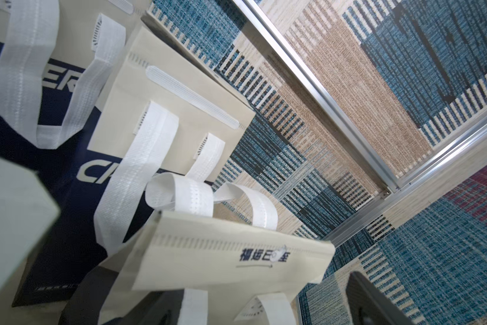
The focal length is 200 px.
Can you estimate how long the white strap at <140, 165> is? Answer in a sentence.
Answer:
It's about 11.3 cm long.
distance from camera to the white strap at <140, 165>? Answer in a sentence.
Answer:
The depth is 15.2 cm.
